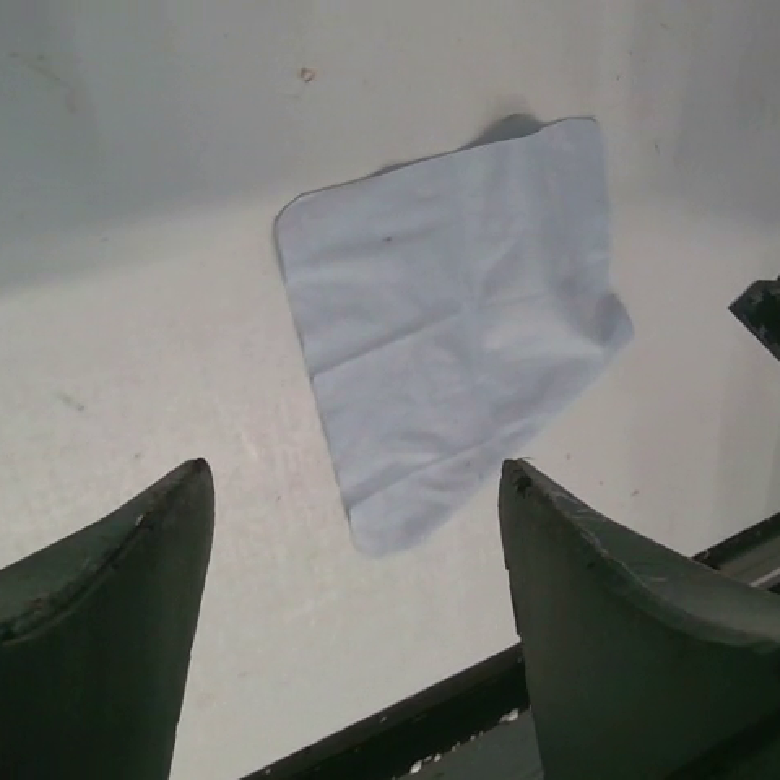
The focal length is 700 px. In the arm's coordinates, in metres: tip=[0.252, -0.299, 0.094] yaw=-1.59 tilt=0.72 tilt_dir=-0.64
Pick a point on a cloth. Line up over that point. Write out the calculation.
Cloth: pixel (462, 316)
Spot straight below the gripper: (236, 374)
Gap right in the picture: about 0.085 m
Gap up in the picture: about 0.011 m
Picture right, in the arm's axes = (cos(yaw), sin(yaw)) = (cos(-1.59), sin(-1.59)) = (-0.019, -1.000)
Picture up, in the arm's axes = (-sin(yaw), cos(yaw)) = (1.000, -0.019)
Move = gap right * picture right + gap up * picture up = 0.085 * (-0.019, -1.000) + 0.011 * (1.000, -0.019) = (0.009, -0.085) m
Target = tip + move = (0.252, -0.299) + (0.009, -0.085) = (0.261, -0.384) m
Distance to move = sqrt(0.009^2 + (-0.085)^2) = 0.085 m
Lined up before the move (within 0.02 m)? 0.085 >= 0.02, so no
